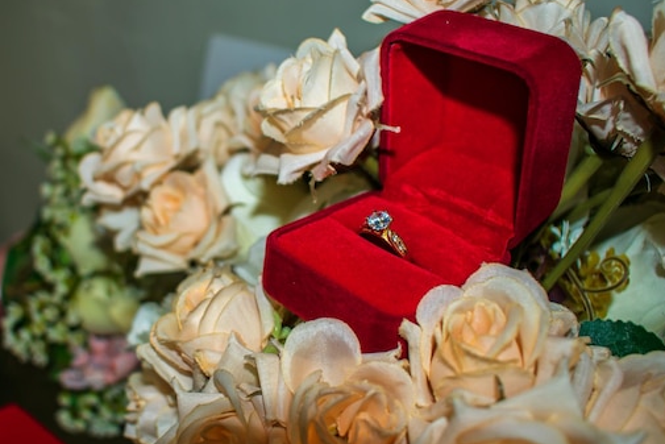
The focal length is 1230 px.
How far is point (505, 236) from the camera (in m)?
0.365
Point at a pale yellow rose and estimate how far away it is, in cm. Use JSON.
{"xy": [487, 336], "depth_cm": 31.8}
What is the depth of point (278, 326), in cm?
37.6
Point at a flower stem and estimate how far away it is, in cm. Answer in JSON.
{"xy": [610, 203], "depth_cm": 35.1}
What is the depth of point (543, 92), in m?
0.332
